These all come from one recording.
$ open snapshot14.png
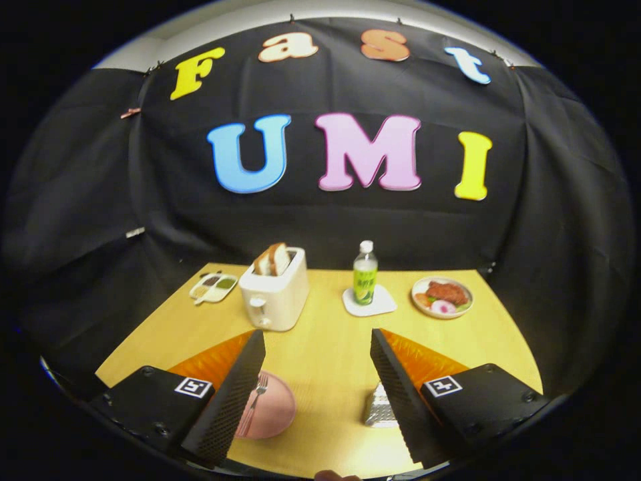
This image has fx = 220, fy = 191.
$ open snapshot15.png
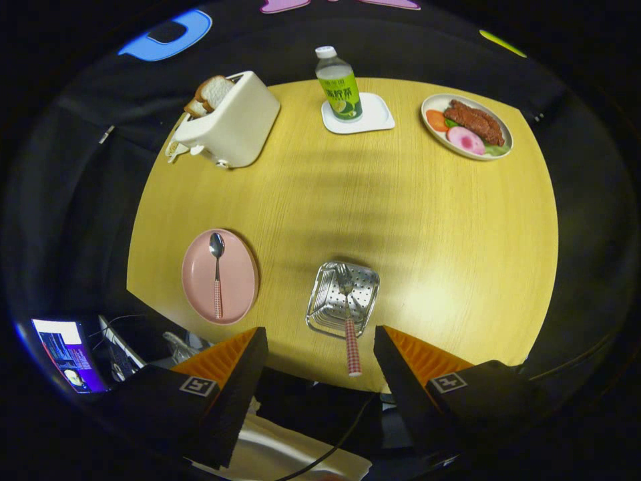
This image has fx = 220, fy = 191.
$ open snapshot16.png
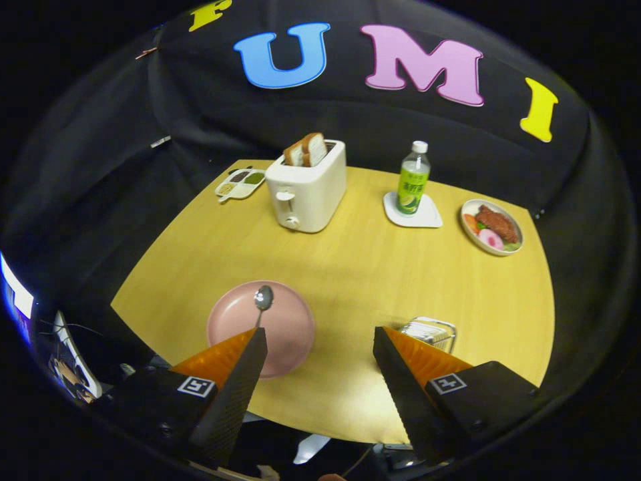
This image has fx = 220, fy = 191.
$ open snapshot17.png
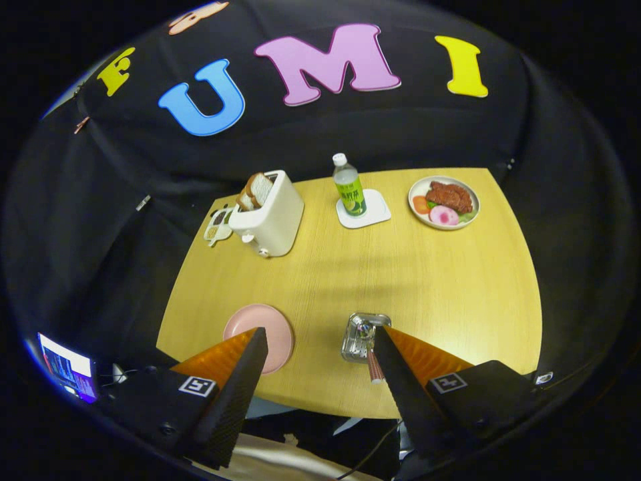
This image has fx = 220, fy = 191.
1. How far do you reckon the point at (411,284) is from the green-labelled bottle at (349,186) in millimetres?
291 millimeters
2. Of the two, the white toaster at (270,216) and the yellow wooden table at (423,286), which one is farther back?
the white toaster
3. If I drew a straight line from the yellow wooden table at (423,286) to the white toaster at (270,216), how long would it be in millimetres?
395 millimeters
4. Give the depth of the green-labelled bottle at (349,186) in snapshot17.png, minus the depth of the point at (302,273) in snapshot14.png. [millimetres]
-117 millimeters
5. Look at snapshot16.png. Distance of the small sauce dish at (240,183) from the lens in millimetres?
694 millimeters
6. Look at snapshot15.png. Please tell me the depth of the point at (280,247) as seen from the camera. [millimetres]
377 millimeters
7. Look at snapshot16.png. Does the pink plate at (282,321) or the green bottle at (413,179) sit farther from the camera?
the green bottle
